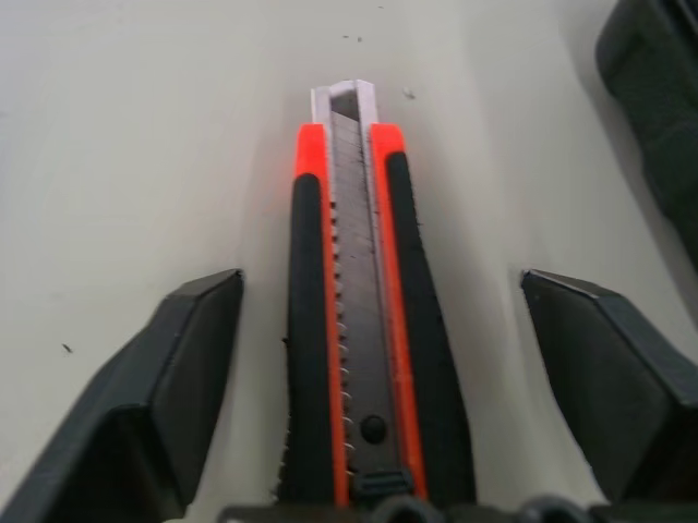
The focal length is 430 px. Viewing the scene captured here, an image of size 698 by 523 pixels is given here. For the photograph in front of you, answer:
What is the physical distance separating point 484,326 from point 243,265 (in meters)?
0.060

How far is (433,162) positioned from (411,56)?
0.138 ft

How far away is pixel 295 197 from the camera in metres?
0.097

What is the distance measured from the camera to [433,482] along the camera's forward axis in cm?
7.1

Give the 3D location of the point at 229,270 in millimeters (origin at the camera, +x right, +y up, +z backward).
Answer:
(-28, -2, -100)

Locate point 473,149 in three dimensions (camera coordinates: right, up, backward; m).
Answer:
(0.035, 0.032, -0.122)

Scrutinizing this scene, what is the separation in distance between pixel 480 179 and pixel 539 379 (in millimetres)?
54

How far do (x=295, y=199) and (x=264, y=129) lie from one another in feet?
0.128

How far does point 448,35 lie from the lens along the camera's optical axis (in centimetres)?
14.1

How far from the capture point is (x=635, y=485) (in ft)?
0.214

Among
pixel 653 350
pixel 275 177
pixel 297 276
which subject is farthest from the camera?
pixel 275 177

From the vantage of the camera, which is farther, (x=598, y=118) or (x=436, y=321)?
(x=598, y=118)

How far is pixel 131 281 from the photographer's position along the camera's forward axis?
10.4 centimetres

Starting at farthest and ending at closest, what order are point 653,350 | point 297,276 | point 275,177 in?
point 275,177, point 297,276, point 653,350

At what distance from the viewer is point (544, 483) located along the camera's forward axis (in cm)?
8.9

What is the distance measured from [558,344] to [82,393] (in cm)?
8.3

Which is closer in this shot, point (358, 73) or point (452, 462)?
point (452, 462)

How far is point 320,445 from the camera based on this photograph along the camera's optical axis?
0.072m

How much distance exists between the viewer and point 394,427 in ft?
0.256

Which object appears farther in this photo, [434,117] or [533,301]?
[434,117]

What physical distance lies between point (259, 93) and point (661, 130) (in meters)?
0.109

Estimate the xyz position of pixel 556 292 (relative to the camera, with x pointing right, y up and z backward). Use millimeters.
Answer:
(41, -6, -86)

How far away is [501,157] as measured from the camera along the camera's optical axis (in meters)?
0.121
